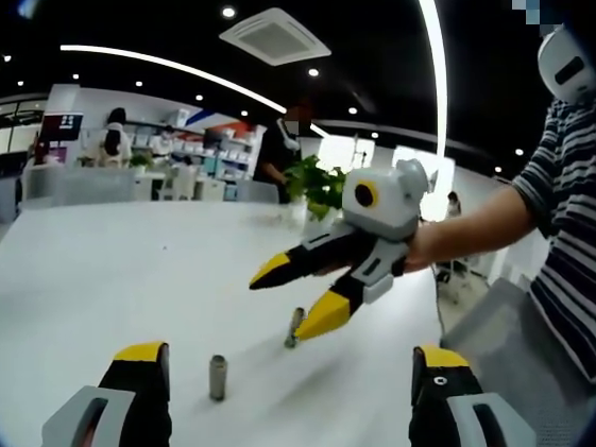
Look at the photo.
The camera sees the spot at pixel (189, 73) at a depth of 348.1 centimetres.
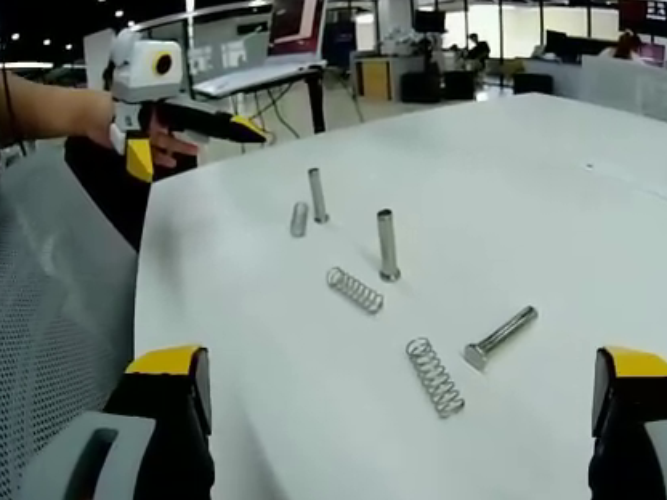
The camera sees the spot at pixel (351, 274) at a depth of 28.2 centimetres.
